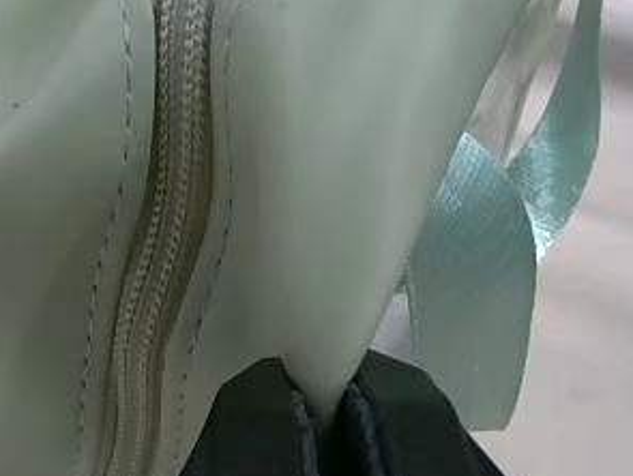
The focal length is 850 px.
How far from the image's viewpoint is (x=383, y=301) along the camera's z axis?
0.302 ft

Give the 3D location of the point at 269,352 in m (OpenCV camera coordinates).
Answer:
(-0.005, 0.013, 0.094)

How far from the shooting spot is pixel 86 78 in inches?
3.83

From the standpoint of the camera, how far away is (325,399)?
88mm

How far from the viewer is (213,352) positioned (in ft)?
0.34

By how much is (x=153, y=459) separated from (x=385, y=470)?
52mm

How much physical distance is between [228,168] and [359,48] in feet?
0.06

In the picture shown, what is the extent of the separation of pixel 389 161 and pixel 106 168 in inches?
1.28

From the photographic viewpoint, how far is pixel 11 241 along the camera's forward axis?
0.337 ft

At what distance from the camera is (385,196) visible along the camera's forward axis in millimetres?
94

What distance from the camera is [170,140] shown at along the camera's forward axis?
0.10m

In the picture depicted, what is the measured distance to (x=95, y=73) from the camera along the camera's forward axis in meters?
0.10

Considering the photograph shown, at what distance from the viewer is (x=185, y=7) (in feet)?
0.31

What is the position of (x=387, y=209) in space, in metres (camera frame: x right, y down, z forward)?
(0.007, -0.003, 0.094)

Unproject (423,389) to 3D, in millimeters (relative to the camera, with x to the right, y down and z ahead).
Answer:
(10, 14, 79)

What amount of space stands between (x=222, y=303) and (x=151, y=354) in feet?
0.04

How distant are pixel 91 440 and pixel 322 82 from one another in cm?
5.7

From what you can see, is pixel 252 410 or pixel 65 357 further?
pixel 65 357

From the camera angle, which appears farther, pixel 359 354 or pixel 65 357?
pixel 65 357
